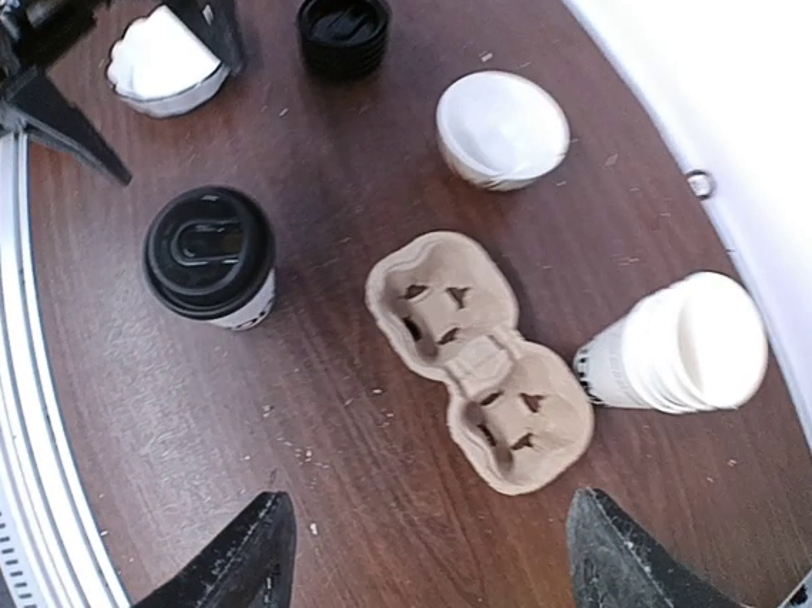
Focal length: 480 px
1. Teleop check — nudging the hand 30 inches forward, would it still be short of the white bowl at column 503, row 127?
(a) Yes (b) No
(b)
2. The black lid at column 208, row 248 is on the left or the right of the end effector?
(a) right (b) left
(b)
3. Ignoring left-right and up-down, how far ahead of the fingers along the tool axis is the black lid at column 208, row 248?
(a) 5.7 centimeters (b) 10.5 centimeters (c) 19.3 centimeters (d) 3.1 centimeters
(c)
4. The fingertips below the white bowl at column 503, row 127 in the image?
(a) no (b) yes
(b)
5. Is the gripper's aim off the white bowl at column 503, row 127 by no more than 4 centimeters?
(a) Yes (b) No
(b)
